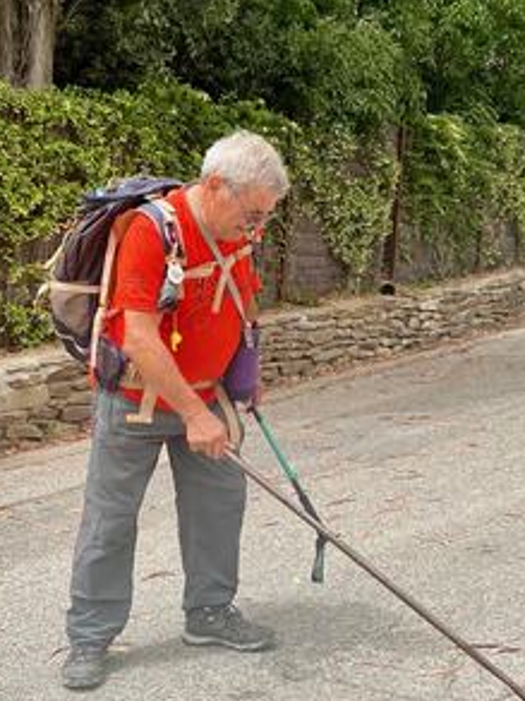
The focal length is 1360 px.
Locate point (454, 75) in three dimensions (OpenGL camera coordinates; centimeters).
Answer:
(204, 292, -1449)

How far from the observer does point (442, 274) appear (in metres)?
14.5

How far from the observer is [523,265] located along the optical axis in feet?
52.3

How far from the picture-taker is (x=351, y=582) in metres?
5.71

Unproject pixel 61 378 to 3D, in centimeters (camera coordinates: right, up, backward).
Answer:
(-139, -19, -943)

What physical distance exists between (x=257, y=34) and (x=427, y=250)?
353cm

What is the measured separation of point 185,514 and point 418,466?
3385 mm

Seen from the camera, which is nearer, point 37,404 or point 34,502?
point 34,502

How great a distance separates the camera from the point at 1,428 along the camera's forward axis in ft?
29.7

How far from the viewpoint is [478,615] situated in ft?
17.0

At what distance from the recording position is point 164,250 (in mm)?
4408

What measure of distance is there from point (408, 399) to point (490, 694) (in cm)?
639

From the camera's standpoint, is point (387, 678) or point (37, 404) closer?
point (387, 678)

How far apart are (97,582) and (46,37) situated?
6.41 metres

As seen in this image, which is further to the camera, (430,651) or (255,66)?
(255,66)

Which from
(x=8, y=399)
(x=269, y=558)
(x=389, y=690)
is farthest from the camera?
(x=8, y=399)

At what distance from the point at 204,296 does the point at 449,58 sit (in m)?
10.5

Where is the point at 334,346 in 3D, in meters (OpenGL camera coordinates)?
(0.65, 0.03, -12.20)

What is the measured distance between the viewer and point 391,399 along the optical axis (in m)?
10.8

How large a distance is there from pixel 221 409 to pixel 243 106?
6.75 m

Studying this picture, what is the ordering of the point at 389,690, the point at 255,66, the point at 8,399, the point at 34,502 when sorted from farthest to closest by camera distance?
the point at 255,66
the point at 8,399
the point at 34,502
the point at 389,690

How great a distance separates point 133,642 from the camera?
5059 mm

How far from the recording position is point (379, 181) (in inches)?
512
